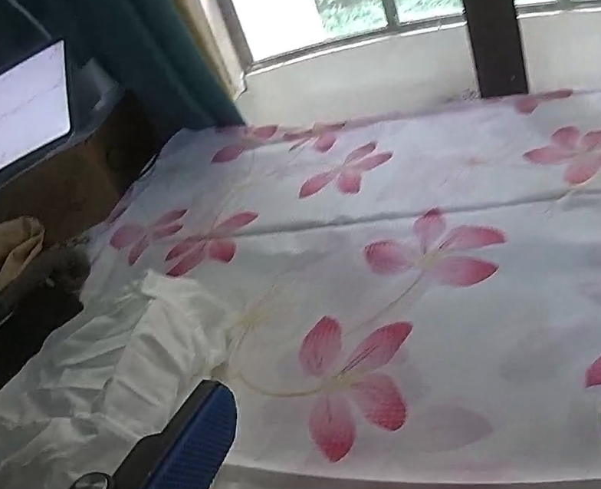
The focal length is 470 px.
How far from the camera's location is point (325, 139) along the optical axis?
0.610m

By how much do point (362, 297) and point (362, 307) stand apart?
0.036 ft

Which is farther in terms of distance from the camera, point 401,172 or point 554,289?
point 401,172

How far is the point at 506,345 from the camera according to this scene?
0.835 feet

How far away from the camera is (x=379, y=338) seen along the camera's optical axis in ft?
0.990

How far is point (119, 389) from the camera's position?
25.5 centimetres

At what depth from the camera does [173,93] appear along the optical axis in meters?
0.667

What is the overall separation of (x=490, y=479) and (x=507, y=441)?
0.076 feet

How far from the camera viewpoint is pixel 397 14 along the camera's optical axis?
1.894 m

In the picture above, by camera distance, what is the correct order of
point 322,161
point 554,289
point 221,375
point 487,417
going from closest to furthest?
1. point 487,417
2. point 554,289
3. point 221,375
4. point 322,161

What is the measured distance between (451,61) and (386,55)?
0.281 m

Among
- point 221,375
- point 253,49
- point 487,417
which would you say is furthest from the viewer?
point 253,49

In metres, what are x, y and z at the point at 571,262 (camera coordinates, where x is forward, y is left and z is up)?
(0.282, -0.181, -0.012)

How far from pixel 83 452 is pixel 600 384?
28.9 cm

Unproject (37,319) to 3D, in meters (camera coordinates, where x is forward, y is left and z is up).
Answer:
(0.429, 0.275, -0.071)

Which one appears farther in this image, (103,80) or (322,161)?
(103,80)

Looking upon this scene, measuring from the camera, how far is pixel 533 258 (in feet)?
0.984

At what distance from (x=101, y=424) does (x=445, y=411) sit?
0.638ft

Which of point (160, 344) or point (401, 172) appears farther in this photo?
point (401, 172)

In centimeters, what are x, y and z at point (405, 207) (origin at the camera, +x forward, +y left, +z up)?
(41.5, -9.4, 3.3)

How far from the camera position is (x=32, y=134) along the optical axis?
58.3 cm

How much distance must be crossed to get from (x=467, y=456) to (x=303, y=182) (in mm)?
379

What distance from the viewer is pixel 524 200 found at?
1.164 ft
